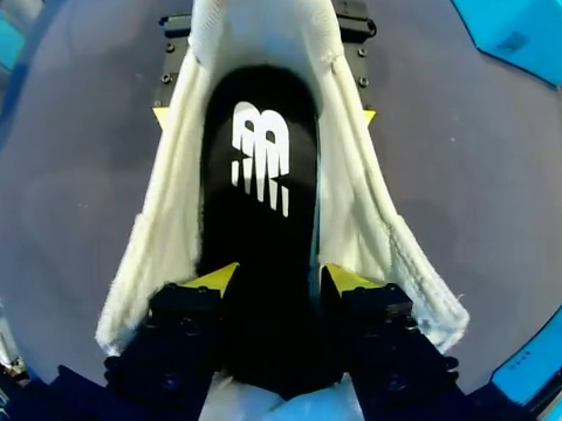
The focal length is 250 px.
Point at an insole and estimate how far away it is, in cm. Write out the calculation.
Position in the image: (259, 161)
Edges: (202, 237), (312, 229)
Size in the image = √((312 - 202)² + (237 - 229)²) = 110 px
Real size ≈ 5.2 cm
Distance from the camera = focal length · real size / size in the image = 250 · 5.2 / 110 = 11.8 cm
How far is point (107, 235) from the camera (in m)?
0.150
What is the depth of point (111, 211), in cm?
15.3
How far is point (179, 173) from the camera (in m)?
0.082
